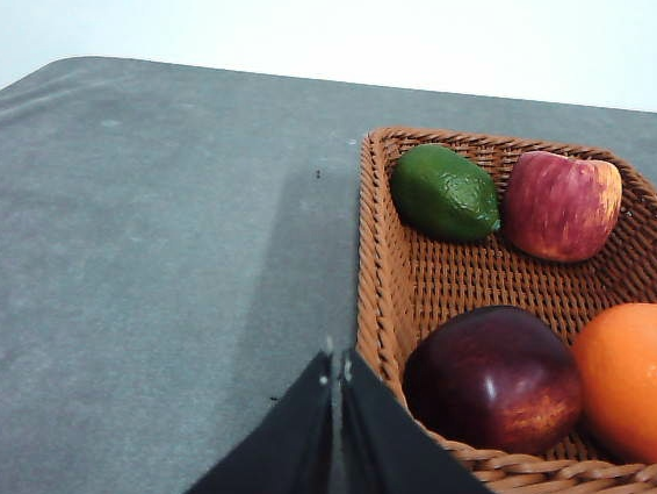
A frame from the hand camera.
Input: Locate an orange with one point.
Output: (641, 379)
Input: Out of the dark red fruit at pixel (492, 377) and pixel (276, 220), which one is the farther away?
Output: Probably pixel (276, 220).
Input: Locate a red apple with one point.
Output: (561, 205)
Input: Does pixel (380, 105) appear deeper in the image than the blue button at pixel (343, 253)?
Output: I can't answer that: there isn't a blue button in the photo.
